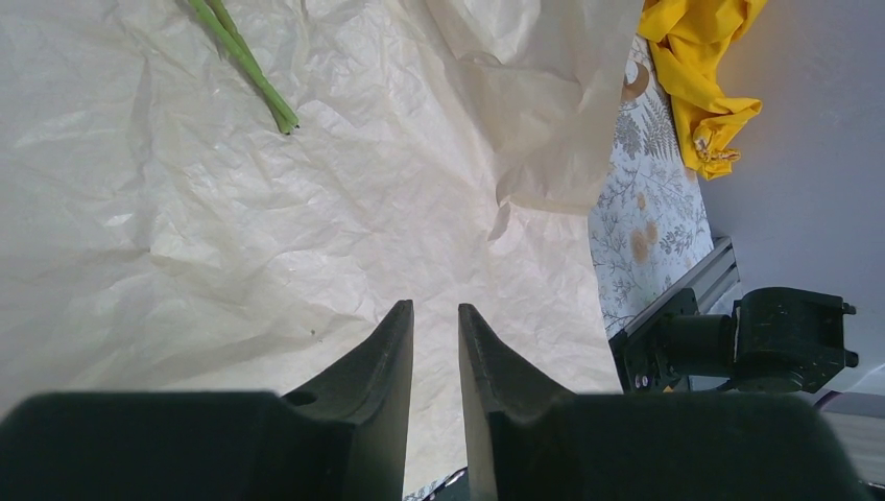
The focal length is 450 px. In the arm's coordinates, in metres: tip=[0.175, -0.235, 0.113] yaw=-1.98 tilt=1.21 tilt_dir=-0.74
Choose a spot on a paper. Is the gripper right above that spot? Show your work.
Paper: pixel (216, 244)
Going straight down, the gripper lands at: (306, 324)
Error right in the image ~ -0.046 m
Error up in the image ~ 0.033 m
Image right, in the arm's axes = (cos(yaw), sin(yaw)) = (cos(-1.98), sin(-1.98)) = (-0.398, -0.917)
Image up, in the arm's axes = (-sin(yaw), cos(yaw)) = (0.917, -0.398)
Move = error right * image right + error up * image up = -0.046 * (-0.398, -0.917) + 0.033 * (0.917, -0.398) = (0.049, 0.029) m
New position = tip + move = (0.175, -0.235) + (0.049, 0.029) = (0.224, -0.206) m
Length of the move = sqrt(0.049**2 + 0.029**2) = 0.057 m
Lined up (within 0.02 m)? 0.057 >= 0.02, so no
